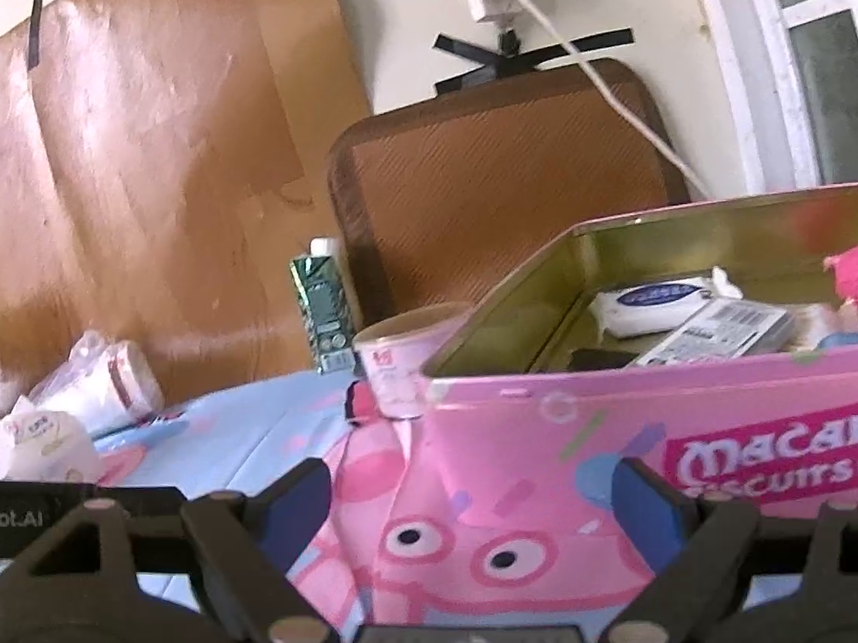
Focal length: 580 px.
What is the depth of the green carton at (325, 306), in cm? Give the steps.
Real size ≈ 4.8 cm
Opposite edges: (300, 312), (348, 301)
Size in the image = √((348 - 300)² + (312 - 301)²) = 49 px
Depth = focal length × real size / size in the image = 580 × 4.8 / 49 = 56.8 cm
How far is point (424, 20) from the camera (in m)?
0.547
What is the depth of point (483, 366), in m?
0.274
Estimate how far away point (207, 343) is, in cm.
61.1
